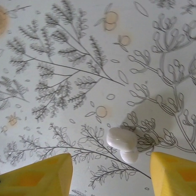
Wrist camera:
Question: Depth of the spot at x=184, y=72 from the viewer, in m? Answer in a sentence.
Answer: The spot at x=184, y=72 has a depth from the camera of 0.101m.

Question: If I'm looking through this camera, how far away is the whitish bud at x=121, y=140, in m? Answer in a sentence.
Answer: The distance between the lens and the whitish bud at x=121, y=140 is 0.111m.

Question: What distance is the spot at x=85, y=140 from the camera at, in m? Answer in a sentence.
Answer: From where the picture was taken, the spot at x=85, y=140 is about 0.134m away.

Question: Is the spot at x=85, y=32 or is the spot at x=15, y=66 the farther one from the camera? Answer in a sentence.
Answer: Depth comparison of the spot at x=85, y=32 and the spot at x=15, y=66: the farther is the spot at x=15, y=66.

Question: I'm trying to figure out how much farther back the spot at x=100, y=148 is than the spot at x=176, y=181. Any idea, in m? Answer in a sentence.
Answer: Depth-wise, the spot at x=100, y=148 exceeds the spot at x=176, y=181 by 0.070m.

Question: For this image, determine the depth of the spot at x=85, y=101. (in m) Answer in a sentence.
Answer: The spot at x=85, y=101 has a depth from the camera of 0.132m.

